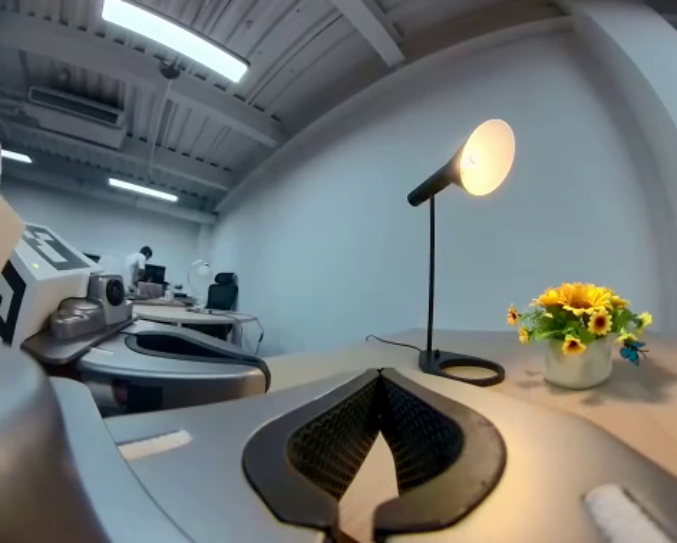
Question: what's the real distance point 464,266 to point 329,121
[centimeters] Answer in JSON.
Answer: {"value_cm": 194}

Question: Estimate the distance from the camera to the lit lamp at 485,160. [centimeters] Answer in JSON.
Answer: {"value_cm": 33}

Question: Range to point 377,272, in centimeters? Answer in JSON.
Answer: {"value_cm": 134}

